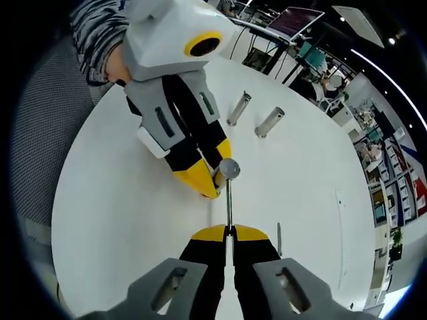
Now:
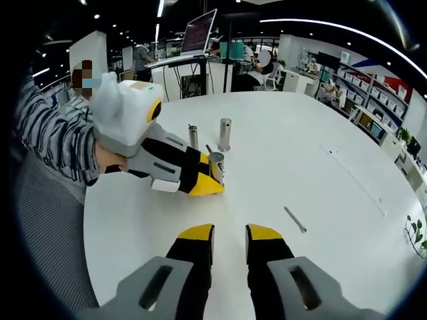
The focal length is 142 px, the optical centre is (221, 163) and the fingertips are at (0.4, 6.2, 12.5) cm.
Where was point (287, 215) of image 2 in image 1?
[275, 232]
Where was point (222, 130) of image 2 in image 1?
[270, 118]
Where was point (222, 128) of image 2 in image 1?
[272, 115]
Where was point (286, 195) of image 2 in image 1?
[284, 215]
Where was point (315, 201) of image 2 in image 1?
[303, 236]
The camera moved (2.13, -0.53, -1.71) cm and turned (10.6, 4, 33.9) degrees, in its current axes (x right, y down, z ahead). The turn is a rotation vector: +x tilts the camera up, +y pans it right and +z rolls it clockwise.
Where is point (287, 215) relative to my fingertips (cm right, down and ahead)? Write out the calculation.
Match in image 1: (275, 232)
Lens distortion: too large to triangulate
Estimated depth ≈ 18.4 cm
Right of the camera ≈ 9.7 cm
Down from the camera ≈ 7.8 cm
From the fingertips = (right, down, depth) - fingertips = (9.7, 7.8, 18.4) - (0.4, 6.2, 12.5) = (9.3, 1.6, 5.9) cm
Between the fingers? no
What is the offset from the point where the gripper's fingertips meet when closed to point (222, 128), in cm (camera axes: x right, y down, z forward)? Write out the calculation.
Match in image 1: (272, 115)
Lens distortion: too large to triangulate
Estimated depth ≈ 24.9 cm
Right of the camera ≈ 0.1 cm
Down from the camera ≈ -6.3 cm
From the fingertips = (right, down, depth) - fingertips = (0.1, -6.3, 24.9) - (0.4, 6.2, 12.5) = (-0.3, -12.5, 12.4) cm
Between the fingers? no
